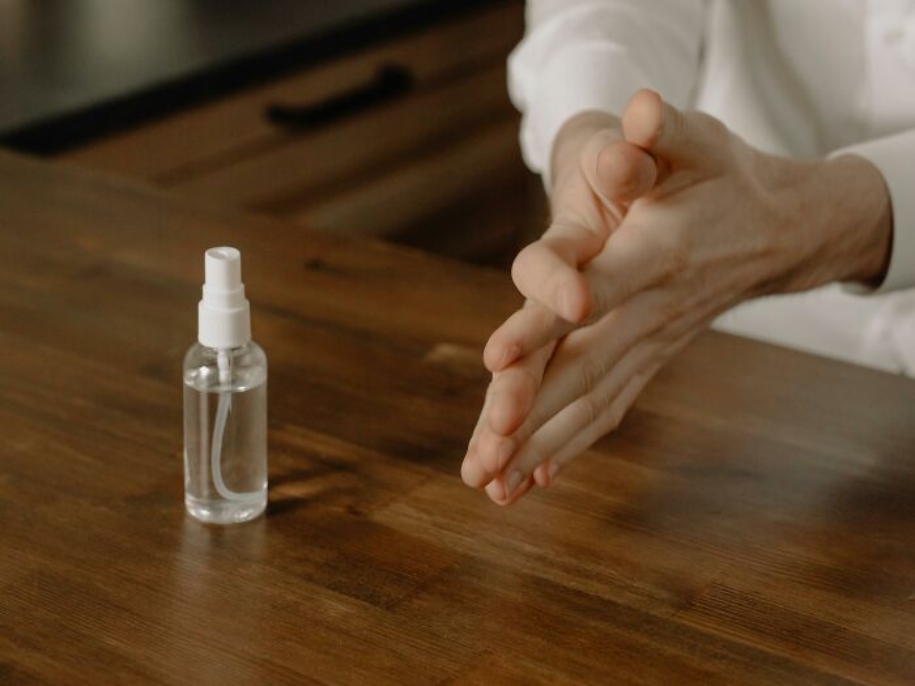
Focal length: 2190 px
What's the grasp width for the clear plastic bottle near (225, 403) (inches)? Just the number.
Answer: 1.4
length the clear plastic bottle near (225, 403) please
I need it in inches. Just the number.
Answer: 4.8
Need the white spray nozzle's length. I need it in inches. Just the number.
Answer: 1.7
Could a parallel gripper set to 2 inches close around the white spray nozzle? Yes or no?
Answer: yes
